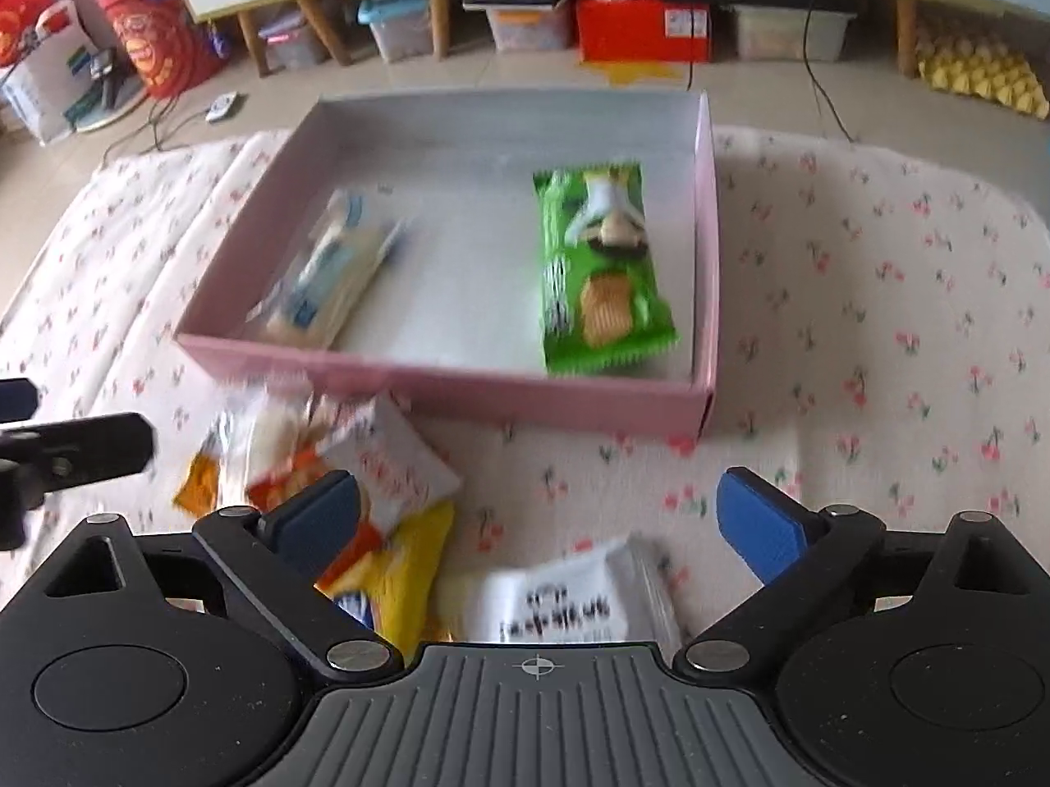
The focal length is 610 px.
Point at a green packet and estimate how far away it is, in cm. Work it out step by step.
Pixel: (604, 313)
Opposite edges: (544, 274), (651, 261)
Size in the image = √((651 − 544)² + (274 − 261)²) = 108 px
Physical size ≈ 4.7 cm
Depth = focal length × physical size ÷ size in the image = 610 × 4.7 ÷ 108 = 26.5 cm
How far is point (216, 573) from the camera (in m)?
0.07
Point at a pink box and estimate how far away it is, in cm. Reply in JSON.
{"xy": [445, 331], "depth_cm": 30.3}
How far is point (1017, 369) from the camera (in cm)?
24.3
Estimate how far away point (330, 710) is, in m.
0.05
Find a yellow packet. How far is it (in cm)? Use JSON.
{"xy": [385, 587], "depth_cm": 21.1}
